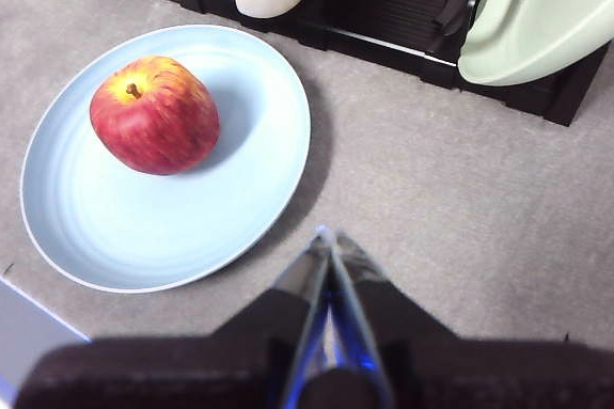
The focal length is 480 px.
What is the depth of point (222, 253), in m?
0.291
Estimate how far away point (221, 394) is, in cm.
5.3
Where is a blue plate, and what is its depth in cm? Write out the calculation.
Location: (116, 227)
Opposite edges: (35, 245), (294, 73)
Size in the image = √((294 - 35)² + (245 - 73)²) = 311 px
True size ≈ 19.6 cm
Distance from the camera = focal length × true size / size in the image = 480 × 19.6 / 311 = 30.3 cm
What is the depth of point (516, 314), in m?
0.264
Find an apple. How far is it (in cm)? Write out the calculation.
Location: (153, 112)
Opposite edges: (113, 74), (200, 161)
Size in the image = √((200 - 113)² + (161 - 74)²) = 123 px
True size ≈ 7.4 cm
Distance from the camera = focal length × true size / size in the image = 480 × 7.4 / 123 = 28.9 cm
